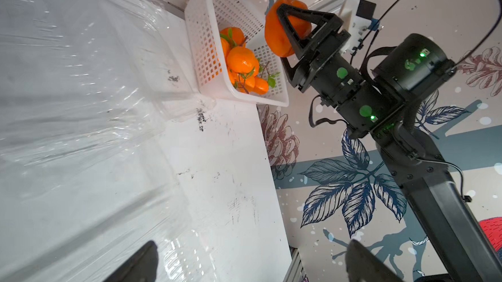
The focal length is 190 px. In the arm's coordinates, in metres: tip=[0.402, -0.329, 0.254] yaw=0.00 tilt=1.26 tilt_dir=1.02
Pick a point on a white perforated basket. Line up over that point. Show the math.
White perforated basket: pixel (203, 47)
Spot straight below the gripper: (64, 247)
Gap right in the picture ≈ 0.085 m
Gap up in the picture ≈ 0.342 m
Picture right, in the arm's axes = (cos(yaw), sin(yaw)) = (cos(0.00), sin(0.00)) = (1.000, 0.000)
Picture up, in the arm's axes = (-sin(yaw), cos(yaw)) = (0.000, 1.000)
Move = gap right · picture right + gap up · picture up = 0.085 · (1.000, 0.000) + 0.342 · (0.000, 1.000) = (0.085, 0.342) m
Goal = tip + move = (0.402, -0.329) + (0.085, 0.342) = (0.487, 0.013) m
Length of the move = √(0.085² + 0.342²) = 0.352 m
Already lined up (within 0.02 m)? 0.352 ≥ 0.02, so no
